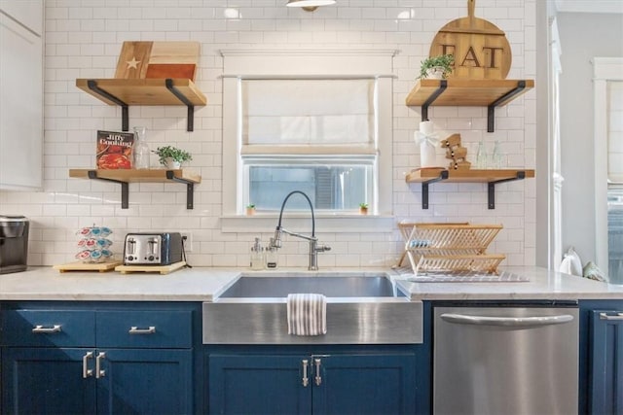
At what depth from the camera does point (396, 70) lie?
2.33m

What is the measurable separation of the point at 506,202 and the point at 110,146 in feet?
7.65

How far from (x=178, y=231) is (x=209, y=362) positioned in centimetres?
99

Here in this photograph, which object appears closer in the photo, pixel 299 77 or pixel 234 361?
pixel 234 361

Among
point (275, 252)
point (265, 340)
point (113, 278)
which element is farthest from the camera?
point (275, 252)

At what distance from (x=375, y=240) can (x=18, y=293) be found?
176 centimetres

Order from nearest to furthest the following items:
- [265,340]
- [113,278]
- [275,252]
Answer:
[265,340] → [113,278] → [275,252]

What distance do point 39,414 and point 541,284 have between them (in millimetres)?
2262

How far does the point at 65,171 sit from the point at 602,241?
144 inches

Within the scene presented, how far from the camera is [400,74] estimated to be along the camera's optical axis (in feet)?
7.63

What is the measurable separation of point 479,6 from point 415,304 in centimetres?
190

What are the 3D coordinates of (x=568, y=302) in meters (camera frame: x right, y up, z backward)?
(1.08, -0.40, -1.59)

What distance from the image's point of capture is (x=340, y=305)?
5.15ft

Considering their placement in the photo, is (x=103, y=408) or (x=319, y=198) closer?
(x=103, y=408)

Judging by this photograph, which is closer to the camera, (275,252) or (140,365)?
(140,365)

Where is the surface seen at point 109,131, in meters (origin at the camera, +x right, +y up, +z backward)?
(-1.13, 0.43, -2.13)

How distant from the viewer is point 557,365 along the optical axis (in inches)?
61.6

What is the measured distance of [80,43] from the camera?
2.34 m

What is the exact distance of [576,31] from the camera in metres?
2.78

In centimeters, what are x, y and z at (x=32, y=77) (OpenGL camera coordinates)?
(-163, 76, -223)

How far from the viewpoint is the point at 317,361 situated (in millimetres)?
1552

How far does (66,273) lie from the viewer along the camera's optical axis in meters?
2.07

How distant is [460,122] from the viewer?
2.33m
